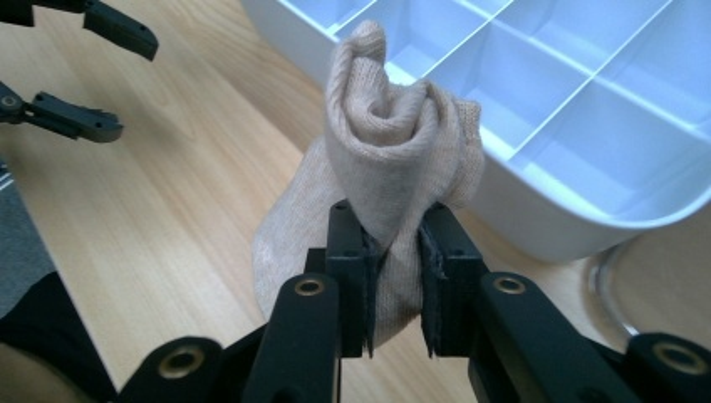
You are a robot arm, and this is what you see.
Query: Is the white tray near (579,230) nearer to the point the photo was taken from than the rolled beige sock near (393,160)? Write 1 for yes and 0 for no.
Result: 0
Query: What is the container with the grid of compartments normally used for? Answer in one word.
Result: Storage
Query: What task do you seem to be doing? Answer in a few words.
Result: Putting away socks
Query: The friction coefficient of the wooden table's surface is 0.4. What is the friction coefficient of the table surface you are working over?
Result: The table surface has a friction coefficient of 0.4.
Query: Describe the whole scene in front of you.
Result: My black gripper is holding a bunched-up beige sock above a light wooden table. Behind it is a white container divided into empty compartments, and another black gripper is visible at the upper left. At the lower left, past the table edge, there is a grey floor and something dark.
